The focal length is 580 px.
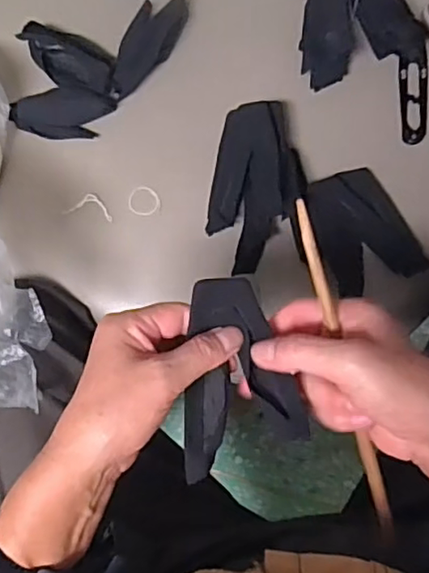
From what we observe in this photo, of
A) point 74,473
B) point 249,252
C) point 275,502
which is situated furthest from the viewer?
point 275,502

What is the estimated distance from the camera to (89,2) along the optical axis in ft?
1.93

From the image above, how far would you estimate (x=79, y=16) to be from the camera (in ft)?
1.92

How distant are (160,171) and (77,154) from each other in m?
0.09

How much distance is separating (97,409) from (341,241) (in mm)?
300

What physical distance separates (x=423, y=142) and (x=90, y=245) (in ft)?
1.04

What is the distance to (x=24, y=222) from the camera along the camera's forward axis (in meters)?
0.57

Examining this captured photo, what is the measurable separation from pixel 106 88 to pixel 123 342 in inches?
13.26

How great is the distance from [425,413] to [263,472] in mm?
638

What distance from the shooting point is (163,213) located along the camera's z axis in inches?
22.24

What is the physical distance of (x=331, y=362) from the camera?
314 millimetres

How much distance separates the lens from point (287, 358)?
32.6cm

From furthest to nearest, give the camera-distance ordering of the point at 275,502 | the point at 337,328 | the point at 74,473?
the point at 275,502, the point at 337,328, the point at 74,473

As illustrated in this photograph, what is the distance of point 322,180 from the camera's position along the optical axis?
0.54 meters

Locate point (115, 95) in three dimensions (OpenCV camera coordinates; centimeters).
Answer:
(-9.8, -18.5, 57.7)

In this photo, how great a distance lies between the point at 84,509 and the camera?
307 mm

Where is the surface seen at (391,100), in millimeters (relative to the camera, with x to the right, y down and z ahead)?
(157, -166, 570)

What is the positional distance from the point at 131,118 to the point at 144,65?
0.05m

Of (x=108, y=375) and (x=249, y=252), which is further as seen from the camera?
(x=249, y=252)

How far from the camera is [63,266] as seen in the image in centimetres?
56.3

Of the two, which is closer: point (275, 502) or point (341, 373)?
point (341, 373)

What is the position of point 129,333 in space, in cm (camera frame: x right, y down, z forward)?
(-4.8, 2.7, 32.4)

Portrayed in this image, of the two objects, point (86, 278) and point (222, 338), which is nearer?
point (222, 338)
